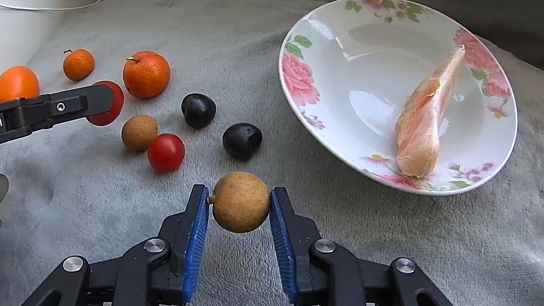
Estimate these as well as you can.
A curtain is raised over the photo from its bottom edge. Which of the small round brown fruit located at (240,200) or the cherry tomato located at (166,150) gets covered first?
the small round brown fruit
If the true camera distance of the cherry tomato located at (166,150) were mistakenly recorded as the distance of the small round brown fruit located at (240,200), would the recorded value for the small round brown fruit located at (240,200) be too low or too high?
too high
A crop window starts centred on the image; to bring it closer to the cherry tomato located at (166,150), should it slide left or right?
left
